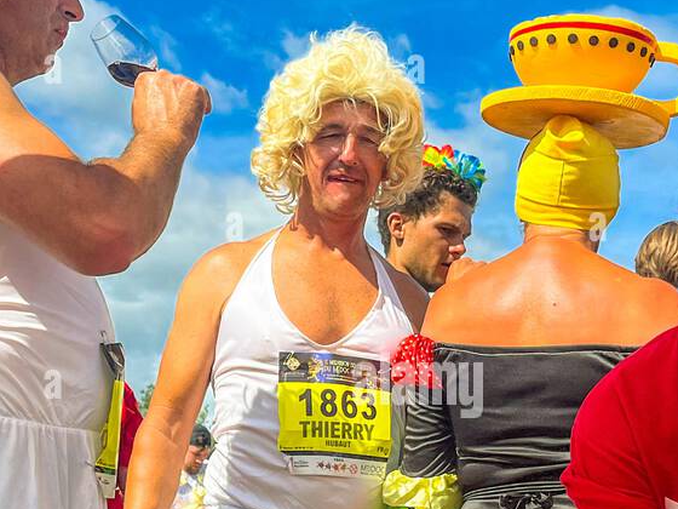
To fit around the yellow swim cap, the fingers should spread 0.17 m.
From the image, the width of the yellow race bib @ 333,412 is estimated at 0.20 m.
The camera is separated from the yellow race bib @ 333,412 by 2.83 m.
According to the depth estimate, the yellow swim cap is 2.77 m from the camera.
